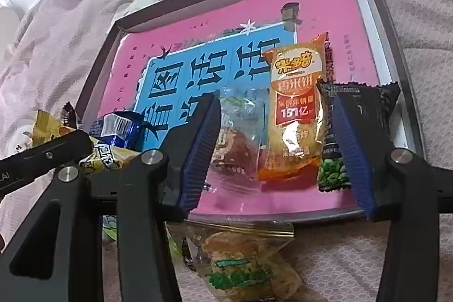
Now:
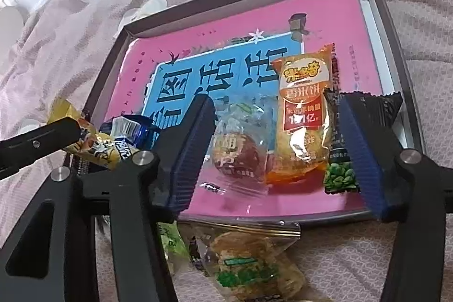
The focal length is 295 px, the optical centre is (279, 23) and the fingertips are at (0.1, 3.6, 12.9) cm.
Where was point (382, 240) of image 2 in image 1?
[382, 239]
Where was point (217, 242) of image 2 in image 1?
[208, 243]
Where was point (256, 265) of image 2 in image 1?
[248, 266]
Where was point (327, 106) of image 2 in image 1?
[320, 98]
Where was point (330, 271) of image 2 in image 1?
[327, 271]
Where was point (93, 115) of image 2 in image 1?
[86, 113]
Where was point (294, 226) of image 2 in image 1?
[287, 225]
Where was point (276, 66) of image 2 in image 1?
[268, 58]
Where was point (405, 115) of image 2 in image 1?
[403, 107]
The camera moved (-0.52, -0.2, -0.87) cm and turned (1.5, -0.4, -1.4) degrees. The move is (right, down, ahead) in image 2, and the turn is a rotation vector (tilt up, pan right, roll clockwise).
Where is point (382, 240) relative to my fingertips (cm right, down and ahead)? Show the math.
Match in image 1: (382, 239)
Lens distortion: too large to triangulate
Estimated depth ≈ 12.0 cm
Right of the camera ≈ 5.6 cm
Down from the camera ≈ 11.7 cm
Offset = (right, down, depth) - fingertips = (5.6, 11.7, 12.0) - (0.1, 3.6, 12.9) = (5.5, 8.1, -0.9) cm
If I closed now, would that point be between the fingertips? no
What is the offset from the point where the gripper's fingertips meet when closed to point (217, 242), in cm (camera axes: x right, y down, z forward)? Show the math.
Match in image 1: (208, 243)
Lens distortion: too large to triangulate
Estimated depth ≈ 12.6 cm
Right of the camera ≈ -3.4 cm
Down from the camera ≈ 12.0 cm
Offset = (right, down, depth) - fingertips = (-3.4, 12.0, 12.6) - (0.1, 3.6, 12.9) = (-3.5, 8.4, -0.3) cm
If I closed now, would that point be between the fingertips? no
